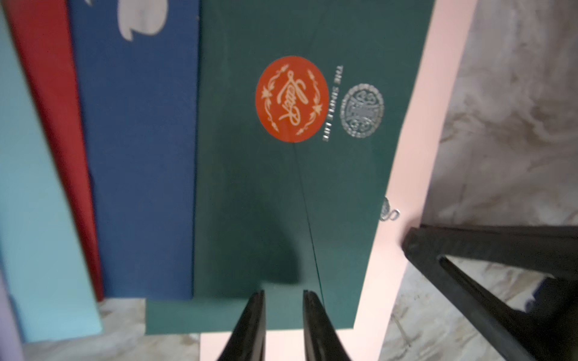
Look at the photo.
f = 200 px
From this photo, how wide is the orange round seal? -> 0.031 meters.
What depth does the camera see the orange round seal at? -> 0.085 meters.
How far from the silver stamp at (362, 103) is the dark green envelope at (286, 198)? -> 0.054 meters.
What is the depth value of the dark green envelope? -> 0.095 meters.
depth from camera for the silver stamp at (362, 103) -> 0.092 meters.
